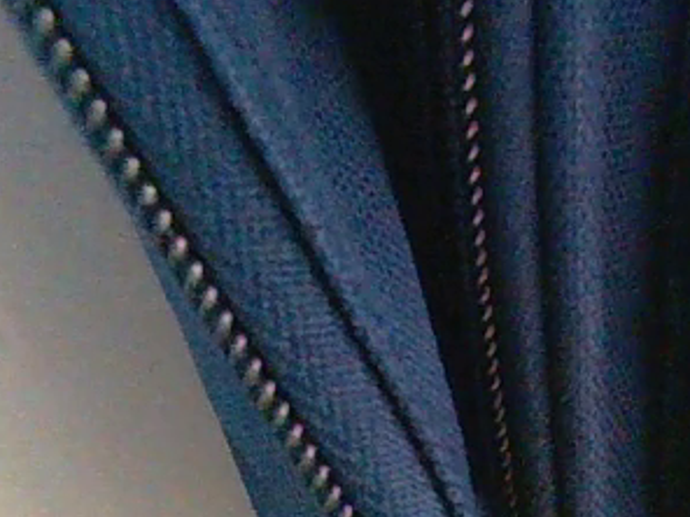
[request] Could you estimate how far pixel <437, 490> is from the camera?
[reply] About 2.5 inches
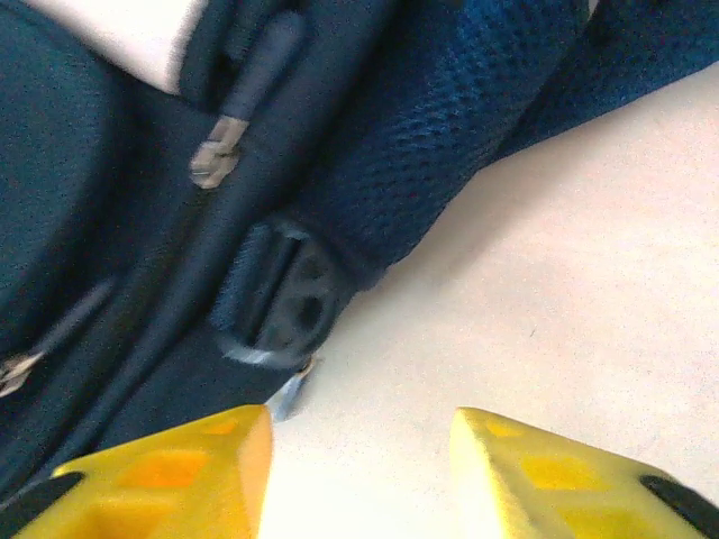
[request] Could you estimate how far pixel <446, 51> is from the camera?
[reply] About 4.4 inches
